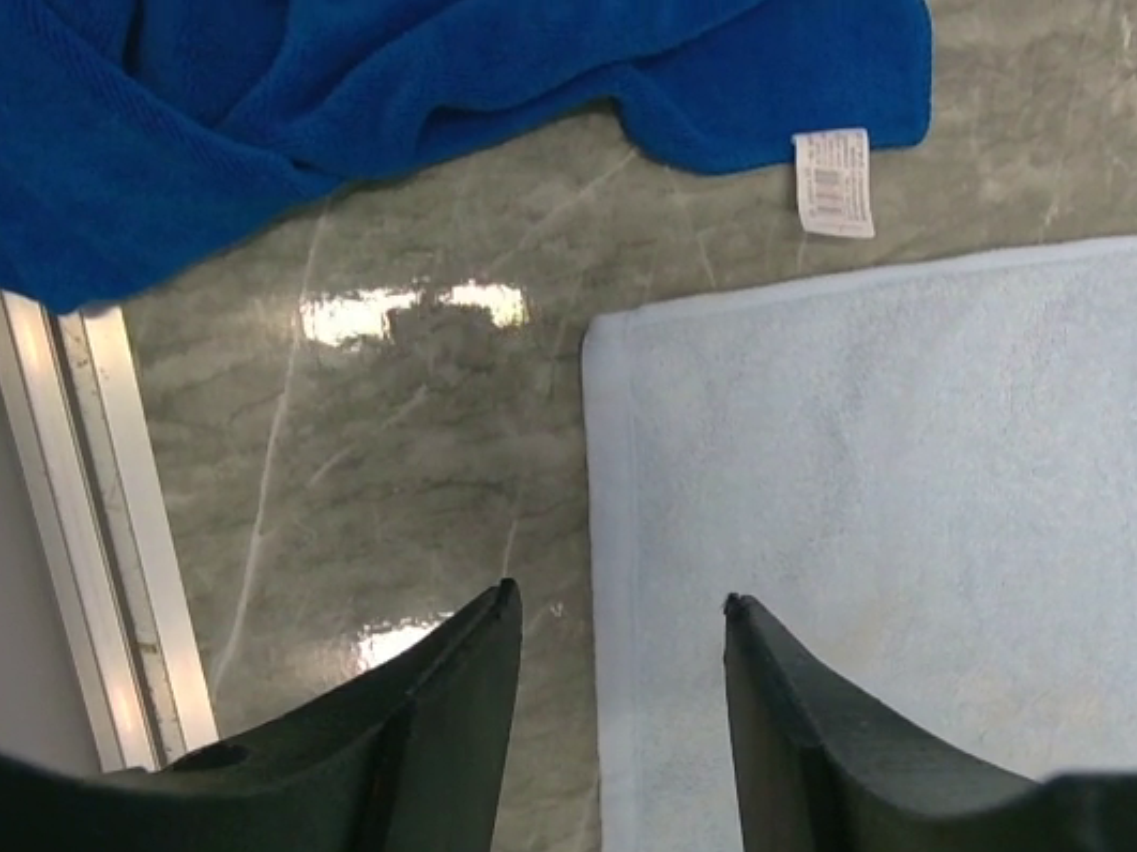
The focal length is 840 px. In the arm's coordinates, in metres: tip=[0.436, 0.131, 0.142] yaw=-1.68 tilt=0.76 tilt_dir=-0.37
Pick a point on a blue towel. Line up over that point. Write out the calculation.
Blue towel: at (150, 125)
Going straight down, the gripper lands at: (544, 505)
Gap right in the picture ≈ -0.093 m
Gap up in the picture ≈ 0.096 m
Picture right, in the arm's axes = (cos(yaw), sin(yaw)) = (cos(-1.68), sin(-1.68)) = (-0.109, -0.994)
Picture up, in the arm's axes = (-sin(yaw), cos(yaw)) = (0.994, -0.109)
Move = gap right × picture right + gap up × picture up = -0.093 × (-0.109, -0.994) + 0.096 × (0.994, -0.109) = (0.106, 0.082) m
Target = tip + move = (0.436, 0.131) + (0.106, 0.082) = (0.542, 0.213) m
Distance to move = √(0.106² + 0.082²) = 0.134 m
Lined up already (within 0.02 m)? 0.134 ≥ 0.02, so no
